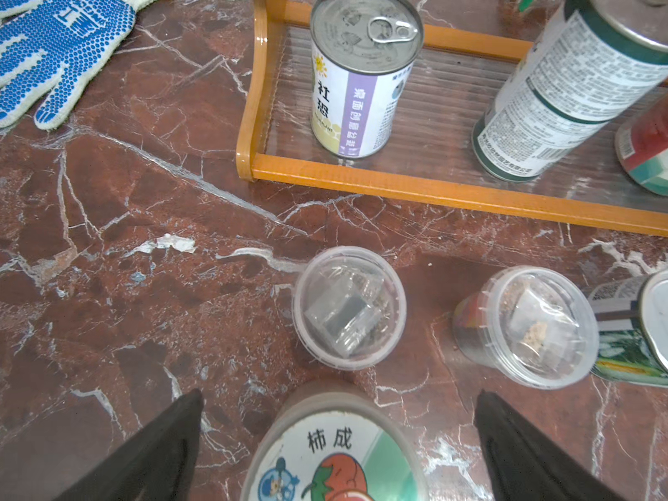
**Question:** How far is the tomato-lid jar at (336, 455) from me, looking through this camera?
**Answer:** 126 millimeters

**Question:** How far is point (383, 24) from me, looking through this camera?
**Answer:** 183 millimeters

**Question:** How far is point (56, 34) from me, looking through this camera?
**Answer:** 278 millimeters

**Question:** How far is the purple-label tin at (360, 82) from me, looking through this camera?
**Answer:** 177 millimeters

**Question:** How far is point (557, 307) from me, looking through this camera?
**Answer:** 177 millimeters

**Question:** How far is point (637, 261) from me, looking through this camera?
**Answer:** 260 millimeters

**Question:** Estimate depth: point (552, 327).
**Answer:** 174 millimeters

